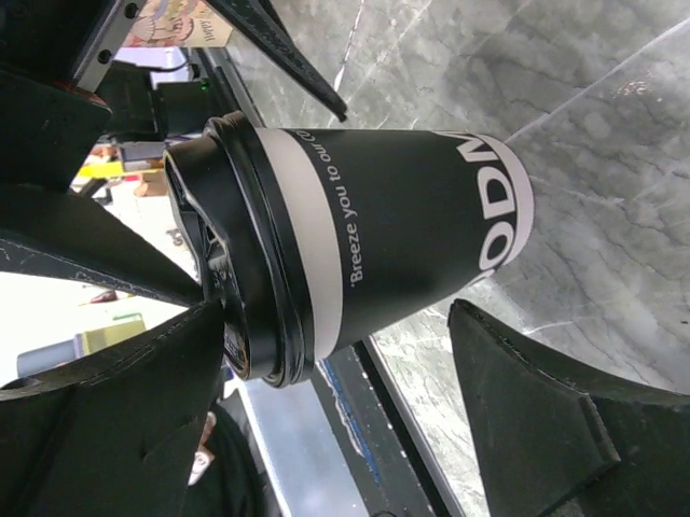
measured depth of the spot at pixel x=58, y=344: 222.0 cm
the spot at pixel x=378, y=185 range from camera: 12.3 cm
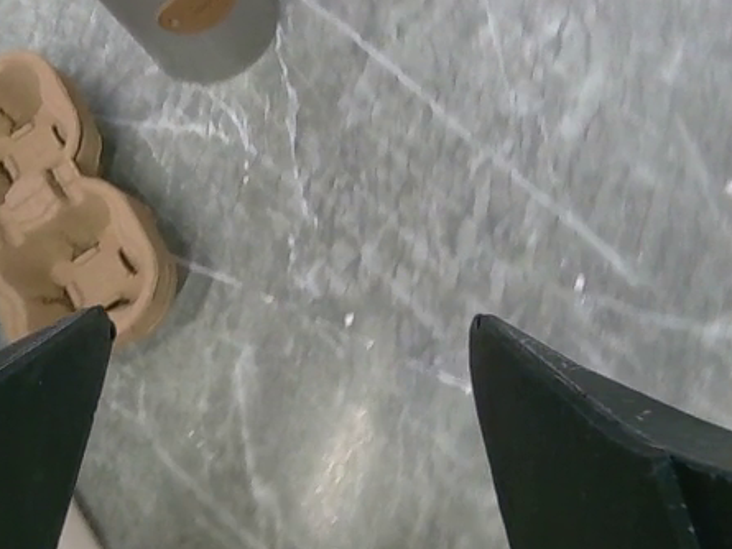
measured depth of the spot at pixel x=74, y=275: 41.5 cm
the spot at pixel x=548, y=152 range from camera: 41.7 cm
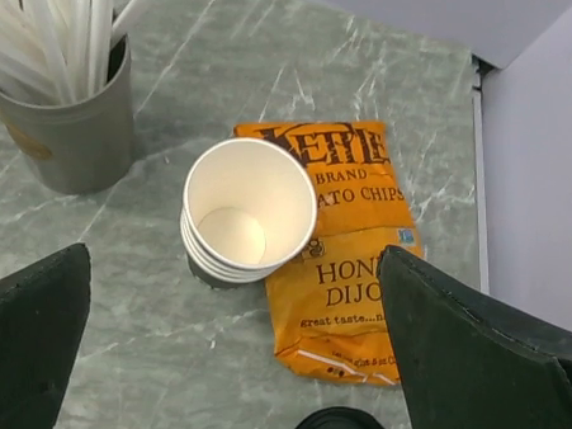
measured depth of the spot at pixel x=165, y=100: 51.9 cm
the spot at pixel x=103, y=14 range from camera: 32.9 cm
